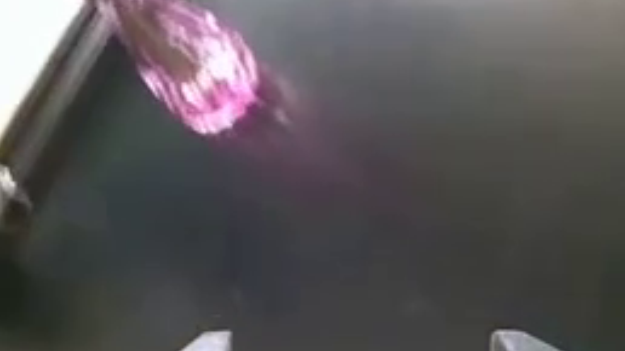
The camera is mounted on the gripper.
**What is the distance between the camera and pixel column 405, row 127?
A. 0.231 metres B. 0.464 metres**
B.

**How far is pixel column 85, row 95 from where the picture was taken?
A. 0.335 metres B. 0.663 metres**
B.

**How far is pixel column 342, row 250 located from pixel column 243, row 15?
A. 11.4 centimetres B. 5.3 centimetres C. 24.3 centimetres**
C.

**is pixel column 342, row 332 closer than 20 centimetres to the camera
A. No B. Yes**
A.

